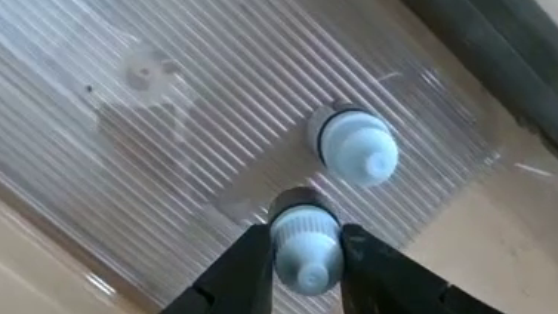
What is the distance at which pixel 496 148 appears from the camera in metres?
0.16

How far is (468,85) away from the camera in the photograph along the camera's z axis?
0.16 m

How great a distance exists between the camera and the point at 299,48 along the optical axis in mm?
150

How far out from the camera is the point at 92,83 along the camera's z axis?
0.15 meters

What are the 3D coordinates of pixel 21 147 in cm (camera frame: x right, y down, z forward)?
(-8.3, -0.3, 15.0)

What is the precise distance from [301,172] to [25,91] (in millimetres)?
91

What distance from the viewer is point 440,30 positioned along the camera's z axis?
5.92 inches

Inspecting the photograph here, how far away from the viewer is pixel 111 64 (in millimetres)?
147

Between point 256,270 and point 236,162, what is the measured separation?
78 millimetres

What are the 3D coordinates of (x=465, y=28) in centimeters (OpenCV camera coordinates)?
(5.6, -3.9, 14.8)

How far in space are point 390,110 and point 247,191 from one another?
0.05 metres

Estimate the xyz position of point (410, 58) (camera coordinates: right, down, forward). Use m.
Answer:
(0.041, -0.031, 0.153)

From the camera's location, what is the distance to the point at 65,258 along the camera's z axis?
15.8 cm

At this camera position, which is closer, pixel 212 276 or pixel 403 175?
pixel 212 276

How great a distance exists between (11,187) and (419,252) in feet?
0.45

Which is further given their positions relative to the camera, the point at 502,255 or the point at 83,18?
the point at 502,255

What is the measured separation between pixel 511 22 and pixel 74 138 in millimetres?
137

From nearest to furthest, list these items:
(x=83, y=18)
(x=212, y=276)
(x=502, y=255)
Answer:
1. (x=212, y=276)
2. (x=83, y=18)
3. (x=502, y=255)

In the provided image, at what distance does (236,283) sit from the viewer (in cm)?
7.4

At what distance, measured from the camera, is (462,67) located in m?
0.15

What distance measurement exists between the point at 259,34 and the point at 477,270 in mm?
109

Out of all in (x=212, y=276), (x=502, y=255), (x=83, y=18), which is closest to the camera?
(x=212, y=276)
